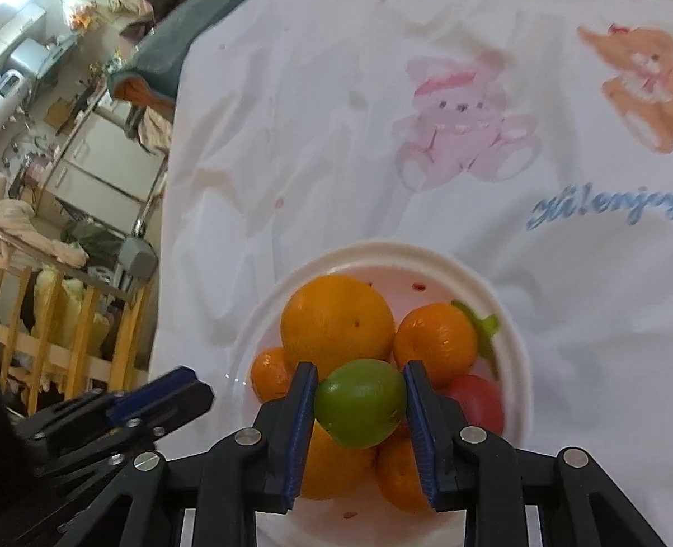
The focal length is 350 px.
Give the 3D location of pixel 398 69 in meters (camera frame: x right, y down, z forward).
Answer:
(0.054, -0.190, 0.278)

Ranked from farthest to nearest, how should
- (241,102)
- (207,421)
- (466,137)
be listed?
(241,102) → (207,421) → (466,137)

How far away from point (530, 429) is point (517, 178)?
0.467 feet

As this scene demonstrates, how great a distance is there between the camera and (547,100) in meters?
0.180

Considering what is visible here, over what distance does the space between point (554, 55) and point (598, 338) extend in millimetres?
205

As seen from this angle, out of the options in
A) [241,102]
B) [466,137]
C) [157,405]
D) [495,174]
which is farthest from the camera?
[241,102]

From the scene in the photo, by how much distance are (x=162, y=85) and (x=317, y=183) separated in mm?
320

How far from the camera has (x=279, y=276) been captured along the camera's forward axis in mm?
262

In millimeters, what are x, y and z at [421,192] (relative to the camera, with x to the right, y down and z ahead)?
(57, -56, 226)

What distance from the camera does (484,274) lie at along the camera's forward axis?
0.587ft

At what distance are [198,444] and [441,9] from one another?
484 mm

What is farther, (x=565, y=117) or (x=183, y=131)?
(x=183, y=131)

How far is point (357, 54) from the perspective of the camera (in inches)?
12.54

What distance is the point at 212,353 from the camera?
0.275 meters

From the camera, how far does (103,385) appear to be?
133.2cm

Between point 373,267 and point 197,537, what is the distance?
0.599 ft

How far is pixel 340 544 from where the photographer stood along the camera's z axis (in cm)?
14.8

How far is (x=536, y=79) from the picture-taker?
19.0 cm

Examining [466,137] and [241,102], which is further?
[241,102]

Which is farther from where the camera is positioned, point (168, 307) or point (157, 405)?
point (168, 307)

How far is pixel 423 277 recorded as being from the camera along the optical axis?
193 mm

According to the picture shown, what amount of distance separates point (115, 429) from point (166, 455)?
0.452 feet

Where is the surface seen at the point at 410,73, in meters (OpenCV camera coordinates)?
(0.064, -0.181, 0.268)
